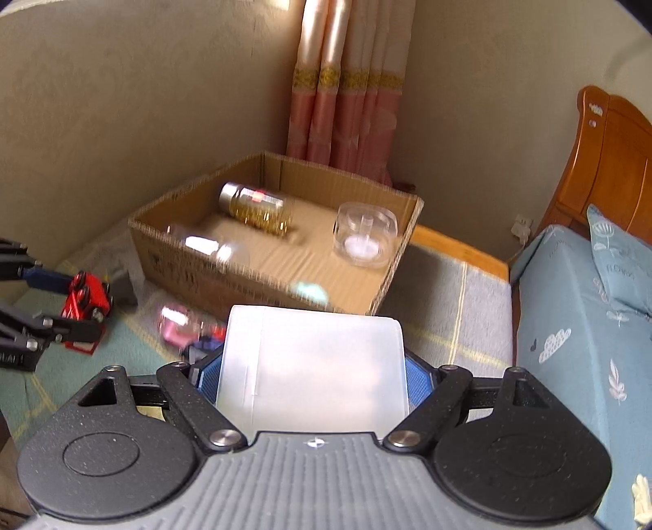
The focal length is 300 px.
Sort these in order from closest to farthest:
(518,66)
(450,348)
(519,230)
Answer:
(450,348), (518,66), (519,230)

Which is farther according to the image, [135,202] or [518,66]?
[518,66]

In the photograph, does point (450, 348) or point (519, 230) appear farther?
point (519, 230)

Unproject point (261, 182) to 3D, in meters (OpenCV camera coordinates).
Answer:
(-0.087, -0.152, 0.455)

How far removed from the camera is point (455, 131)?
1.044 meters

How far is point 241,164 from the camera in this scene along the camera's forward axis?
395 millimetres

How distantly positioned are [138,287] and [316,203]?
27.4 cm

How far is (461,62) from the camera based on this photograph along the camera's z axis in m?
0.857

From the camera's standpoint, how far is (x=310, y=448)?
5.5 centimetres

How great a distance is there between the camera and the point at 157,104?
37.2cm

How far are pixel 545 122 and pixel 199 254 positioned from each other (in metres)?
1.304

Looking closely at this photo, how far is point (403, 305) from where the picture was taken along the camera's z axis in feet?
1.078

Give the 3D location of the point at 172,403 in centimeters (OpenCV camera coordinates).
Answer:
(-3.8, 3.3, 6.9)

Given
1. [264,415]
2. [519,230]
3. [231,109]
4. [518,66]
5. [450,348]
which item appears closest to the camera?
[264,415]

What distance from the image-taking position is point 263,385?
0.310 ft

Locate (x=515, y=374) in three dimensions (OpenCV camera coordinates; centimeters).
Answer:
(6.4, 3.0, 7.9)

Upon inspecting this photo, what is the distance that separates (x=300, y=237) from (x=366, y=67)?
1.867 ft

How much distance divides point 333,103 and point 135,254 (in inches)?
20.95

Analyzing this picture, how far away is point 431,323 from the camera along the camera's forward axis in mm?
313

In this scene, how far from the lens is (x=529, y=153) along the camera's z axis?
3.063 ft

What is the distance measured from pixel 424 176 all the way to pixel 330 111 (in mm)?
751

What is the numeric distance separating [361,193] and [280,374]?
0.349 meters

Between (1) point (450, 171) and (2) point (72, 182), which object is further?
(1) point (450, 171)
